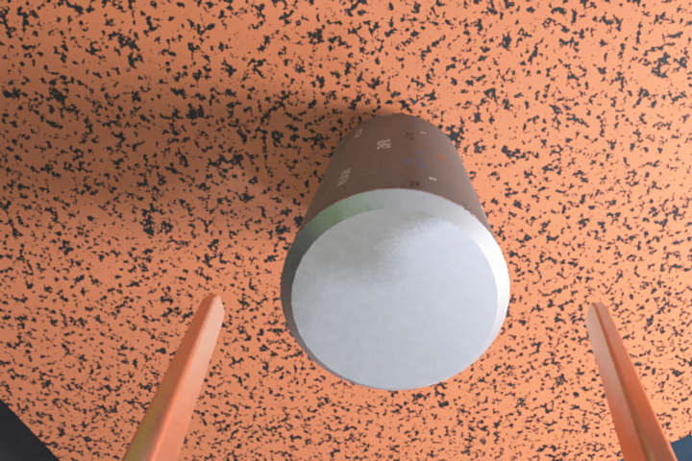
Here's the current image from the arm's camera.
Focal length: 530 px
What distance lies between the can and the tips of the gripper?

The separation between the fingertips and the can measures 43 mm.

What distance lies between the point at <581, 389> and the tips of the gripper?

The separation between the fingertips and the point at <581, 389> measures 249 mm.

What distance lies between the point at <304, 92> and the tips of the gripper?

The separation between the fingertips and the point at <304, 92> measures 171 mm.

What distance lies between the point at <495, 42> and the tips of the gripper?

The separation between the fingertips and the point at <495, 42> measures 174 mm.

